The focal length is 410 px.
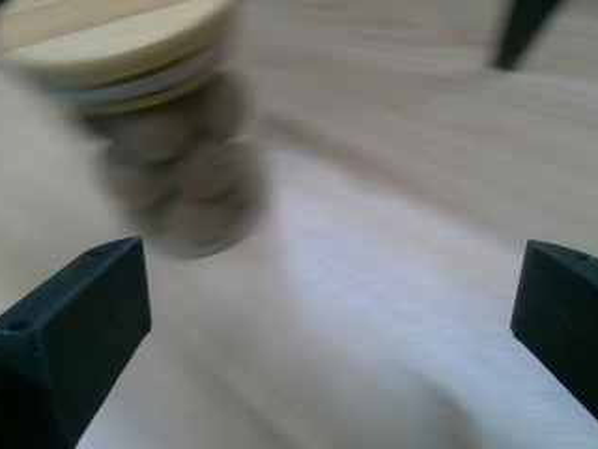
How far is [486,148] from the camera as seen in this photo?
0.209 meters

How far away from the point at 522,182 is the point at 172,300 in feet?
0.553

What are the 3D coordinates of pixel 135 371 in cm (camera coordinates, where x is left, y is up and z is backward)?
(6.1, -5.5, -15.1)

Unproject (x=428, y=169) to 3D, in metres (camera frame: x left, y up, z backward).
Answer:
(-0.065, 0.028, -0.203)

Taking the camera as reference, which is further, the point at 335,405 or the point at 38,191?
the point at 38,191

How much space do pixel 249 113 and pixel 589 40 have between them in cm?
22.2

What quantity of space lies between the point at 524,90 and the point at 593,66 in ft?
0.162

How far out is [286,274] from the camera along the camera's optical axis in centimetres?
17.2

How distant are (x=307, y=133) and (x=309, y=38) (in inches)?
4.09

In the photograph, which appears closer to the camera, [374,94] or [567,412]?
[567,412]

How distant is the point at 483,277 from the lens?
164mm

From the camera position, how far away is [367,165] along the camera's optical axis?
0.208 metres

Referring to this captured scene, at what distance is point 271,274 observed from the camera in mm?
172

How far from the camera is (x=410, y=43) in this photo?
274 mm

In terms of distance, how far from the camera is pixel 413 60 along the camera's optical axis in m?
0.262

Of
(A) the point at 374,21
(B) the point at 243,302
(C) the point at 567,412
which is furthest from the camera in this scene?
(A) the point at 374,21

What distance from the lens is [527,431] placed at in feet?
0.425

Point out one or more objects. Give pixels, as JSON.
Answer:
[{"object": "jar", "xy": [152, 103]}]
